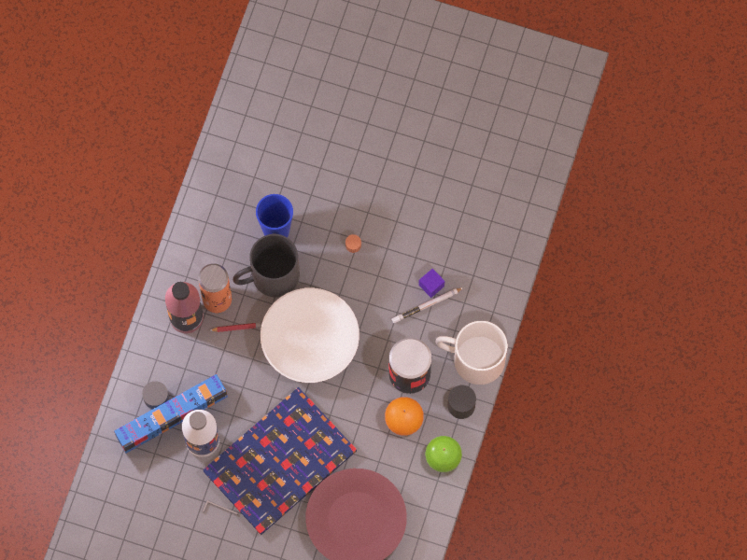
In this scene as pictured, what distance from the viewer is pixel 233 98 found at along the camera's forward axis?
5378mm

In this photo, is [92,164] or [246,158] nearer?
[246,158]

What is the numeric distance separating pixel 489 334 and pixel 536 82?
501mm

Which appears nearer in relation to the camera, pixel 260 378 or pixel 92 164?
pixel 260 378

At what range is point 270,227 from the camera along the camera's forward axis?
530.0cm

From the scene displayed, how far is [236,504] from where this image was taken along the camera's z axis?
513.7 centimetres

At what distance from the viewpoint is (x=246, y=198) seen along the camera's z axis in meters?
5.321

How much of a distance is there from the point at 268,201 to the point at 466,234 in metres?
0.368

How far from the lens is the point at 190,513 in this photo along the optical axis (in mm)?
5146

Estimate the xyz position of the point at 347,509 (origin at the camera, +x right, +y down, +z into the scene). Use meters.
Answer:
(-0.045, 0.402, 5.144)

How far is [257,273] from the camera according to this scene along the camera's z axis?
5170 millimetres

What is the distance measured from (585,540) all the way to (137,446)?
103.2 cm

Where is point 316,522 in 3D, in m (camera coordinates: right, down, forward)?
(-0.100, 0.423, 5.127)

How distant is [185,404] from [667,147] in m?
1.340

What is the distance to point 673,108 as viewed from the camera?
6018mm

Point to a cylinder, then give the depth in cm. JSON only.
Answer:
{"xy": [155, 394], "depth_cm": 518.3}

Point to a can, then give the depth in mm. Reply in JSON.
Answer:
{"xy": [215, 287], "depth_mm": 5130}

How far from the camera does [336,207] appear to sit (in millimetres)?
5315
